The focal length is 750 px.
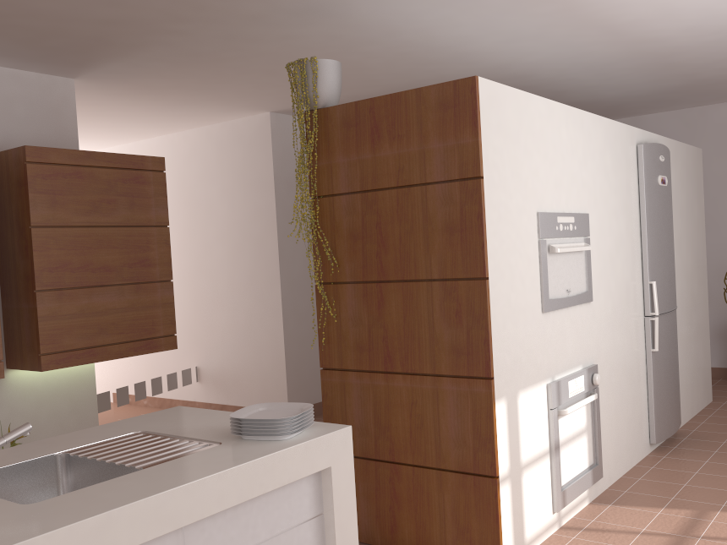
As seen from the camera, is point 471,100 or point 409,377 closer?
point 471,100

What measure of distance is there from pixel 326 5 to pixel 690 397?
3.81 meters

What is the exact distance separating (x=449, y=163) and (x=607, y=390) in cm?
175

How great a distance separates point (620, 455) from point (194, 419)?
103 inches

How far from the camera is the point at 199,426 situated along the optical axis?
2427mm

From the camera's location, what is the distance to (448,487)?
123 inches

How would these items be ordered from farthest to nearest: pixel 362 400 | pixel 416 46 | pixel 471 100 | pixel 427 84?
pixel 427 84 > pixel 416 46 > pixel 362 400 > pixel 471 100

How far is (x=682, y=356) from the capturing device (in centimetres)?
525

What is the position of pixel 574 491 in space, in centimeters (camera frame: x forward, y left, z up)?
(356, -101, -105)

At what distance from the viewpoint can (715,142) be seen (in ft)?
22.2

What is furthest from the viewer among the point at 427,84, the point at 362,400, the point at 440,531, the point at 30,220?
the point at 427,84

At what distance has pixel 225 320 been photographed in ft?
21.1

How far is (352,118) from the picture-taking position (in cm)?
333

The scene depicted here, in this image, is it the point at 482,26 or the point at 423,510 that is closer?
the point at 423,510

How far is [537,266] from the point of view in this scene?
335 centimetres

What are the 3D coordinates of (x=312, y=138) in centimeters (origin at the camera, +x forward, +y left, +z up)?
(340, 23, 60)

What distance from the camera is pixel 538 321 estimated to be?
334 cm

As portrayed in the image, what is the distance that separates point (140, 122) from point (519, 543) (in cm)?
455

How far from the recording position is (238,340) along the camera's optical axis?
6329 mm

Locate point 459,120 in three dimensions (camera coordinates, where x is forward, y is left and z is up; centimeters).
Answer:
(300, -38, 61)

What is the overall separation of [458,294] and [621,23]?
2.05 m

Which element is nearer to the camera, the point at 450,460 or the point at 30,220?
the point at 450,460

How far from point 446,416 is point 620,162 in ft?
6.71
